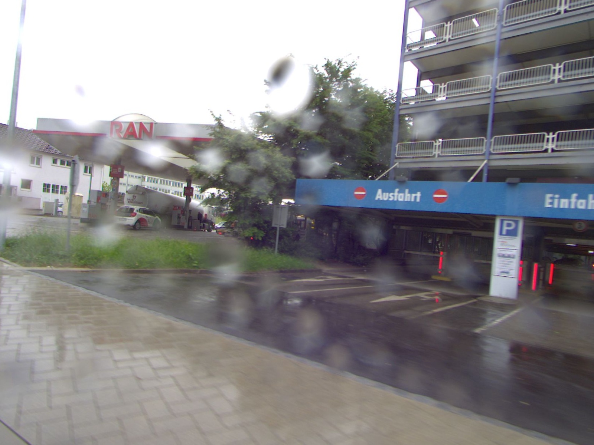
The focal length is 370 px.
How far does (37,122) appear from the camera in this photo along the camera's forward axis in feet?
64.0

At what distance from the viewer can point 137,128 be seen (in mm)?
18527

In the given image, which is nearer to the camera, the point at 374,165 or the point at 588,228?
the point at 588,228

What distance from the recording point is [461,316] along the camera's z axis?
8.54 metres

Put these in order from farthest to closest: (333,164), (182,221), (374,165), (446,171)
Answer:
(182,221) → (374,165) → (446,171) → (333,164)

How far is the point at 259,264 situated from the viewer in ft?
40.3

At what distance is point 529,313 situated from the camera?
34.0 feet

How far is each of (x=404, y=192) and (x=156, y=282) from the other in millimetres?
9077

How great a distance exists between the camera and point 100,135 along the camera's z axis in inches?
738

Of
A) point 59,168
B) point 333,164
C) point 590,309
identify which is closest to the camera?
point 590,309

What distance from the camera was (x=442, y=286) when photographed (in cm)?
1464

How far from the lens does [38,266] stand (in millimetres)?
7621

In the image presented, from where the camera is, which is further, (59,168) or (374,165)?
(59,168)

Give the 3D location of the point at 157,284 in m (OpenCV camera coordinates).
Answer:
(-3.74, 1.61, 9.56)

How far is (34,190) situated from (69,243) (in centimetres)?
4265

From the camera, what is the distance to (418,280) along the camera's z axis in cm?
1595

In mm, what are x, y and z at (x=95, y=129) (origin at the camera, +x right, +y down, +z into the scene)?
(-10650, -4728, 18946)

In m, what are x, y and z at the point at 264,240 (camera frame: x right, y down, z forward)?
(-1.39, 0.76, 15.65)

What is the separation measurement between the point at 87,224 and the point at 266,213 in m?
12.5

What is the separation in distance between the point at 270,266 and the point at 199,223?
25542 mm

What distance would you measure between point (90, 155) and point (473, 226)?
24.1 m

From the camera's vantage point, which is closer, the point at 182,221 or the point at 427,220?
the point at 427,220

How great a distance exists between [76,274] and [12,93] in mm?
4551
